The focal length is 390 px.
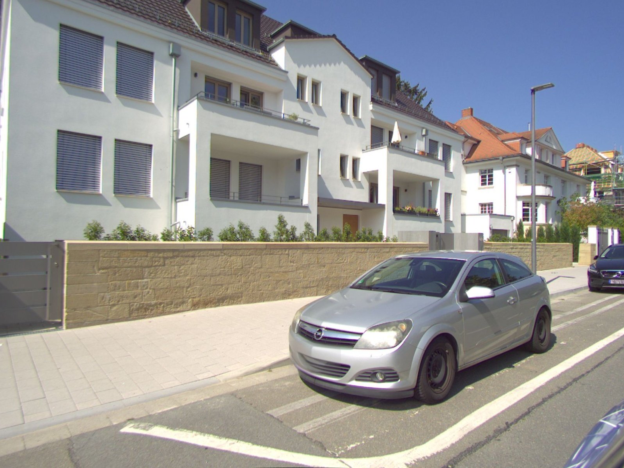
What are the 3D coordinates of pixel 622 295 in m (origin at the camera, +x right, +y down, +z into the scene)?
(8.72, 1.65, 11.16)

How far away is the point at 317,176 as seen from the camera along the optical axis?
17172 millimetres

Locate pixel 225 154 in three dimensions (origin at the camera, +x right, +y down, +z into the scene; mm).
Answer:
(-3339, -2939, 14760)

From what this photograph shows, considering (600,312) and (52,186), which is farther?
(52,186)

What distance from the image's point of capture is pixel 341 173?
1885 centimetres

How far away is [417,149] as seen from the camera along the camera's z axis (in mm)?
22228

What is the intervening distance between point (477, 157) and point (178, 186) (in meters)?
30.4

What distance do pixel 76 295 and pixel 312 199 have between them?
395 inches

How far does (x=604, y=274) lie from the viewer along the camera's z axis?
11945 millimetres

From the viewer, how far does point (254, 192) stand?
621 inches

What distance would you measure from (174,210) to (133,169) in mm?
1780

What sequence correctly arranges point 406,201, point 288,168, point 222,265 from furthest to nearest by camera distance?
point 406,201 → point 288,168 → point 222,265

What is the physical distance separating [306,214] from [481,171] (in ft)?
87.6

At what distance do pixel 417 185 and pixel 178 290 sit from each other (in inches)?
696

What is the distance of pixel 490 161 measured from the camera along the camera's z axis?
34822mm

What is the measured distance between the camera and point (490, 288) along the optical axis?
18.6 ft

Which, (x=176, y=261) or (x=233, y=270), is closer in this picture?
(x=176, y=261)

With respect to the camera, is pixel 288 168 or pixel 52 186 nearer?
pixel 52 186

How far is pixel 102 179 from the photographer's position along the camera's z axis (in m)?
11.5

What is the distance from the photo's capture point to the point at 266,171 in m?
16.0

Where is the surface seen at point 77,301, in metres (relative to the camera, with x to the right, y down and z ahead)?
(-3.67, 1.01, 5.95)

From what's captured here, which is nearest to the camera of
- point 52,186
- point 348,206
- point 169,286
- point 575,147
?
point 169,286

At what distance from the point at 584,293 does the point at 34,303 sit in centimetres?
1344
